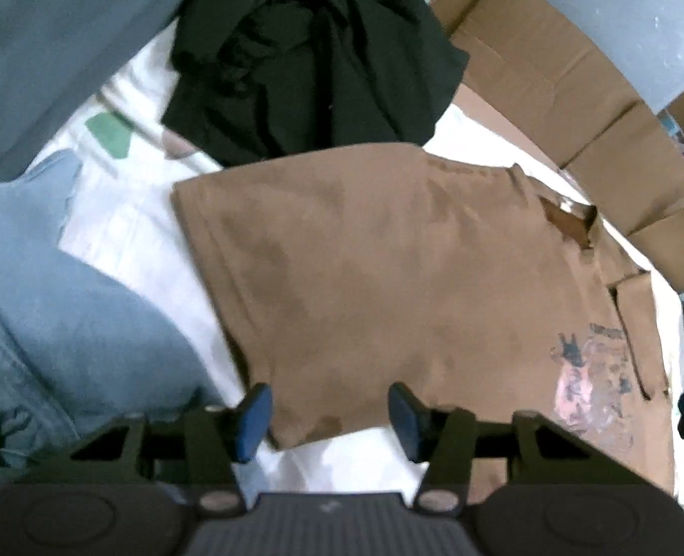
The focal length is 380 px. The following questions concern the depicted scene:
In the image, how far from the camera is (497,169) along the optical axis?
0.376m

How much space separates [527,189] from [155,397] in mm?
401

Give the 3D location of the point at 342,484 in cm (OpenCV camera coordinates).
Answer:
(0.1, 12.2, 19.8)

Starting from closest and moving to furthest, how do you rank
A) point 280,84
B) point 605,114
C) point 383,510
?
point 383,510, point 280,84, point 605,114

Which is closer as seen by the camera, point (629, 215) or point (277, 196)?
point (277, 196)

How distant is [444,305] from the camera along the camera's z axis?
0.281 metres

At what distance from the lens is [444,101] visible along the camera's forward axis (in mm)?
300

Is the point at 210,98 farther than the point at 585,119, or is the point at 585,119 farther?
the point at 585,119

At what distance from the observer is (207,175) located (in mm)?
231

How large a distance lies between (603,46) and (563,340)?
0.421m

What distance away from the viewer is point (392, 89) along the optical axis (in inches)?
10.91

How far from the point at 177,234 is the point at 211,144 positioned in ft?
0.261

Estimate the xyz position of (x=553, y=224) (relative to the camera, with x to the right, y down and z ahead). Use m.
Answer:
(0.241, -0.063, 0.377)

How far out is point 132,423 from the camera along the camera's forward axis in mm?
80

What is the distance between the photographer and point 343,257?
0.857 ft

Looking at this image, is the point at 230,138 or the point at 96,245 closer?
the point at 96,245

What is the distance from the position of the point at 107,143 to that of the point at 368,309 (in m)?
0.222

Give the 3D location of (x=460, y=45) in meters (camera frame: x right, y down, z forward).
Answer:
(0.166, -0.326, 0.432)

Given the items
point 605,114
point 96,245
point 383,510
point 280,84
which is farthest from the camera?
point 605,114

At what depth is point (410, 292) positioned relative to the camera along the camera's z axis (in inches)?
10.85

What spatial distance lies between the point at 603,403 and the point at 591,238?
0.216m

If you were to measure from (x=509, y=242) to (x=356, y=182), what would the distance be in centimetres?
16.6

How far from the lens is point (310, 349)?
0.221m
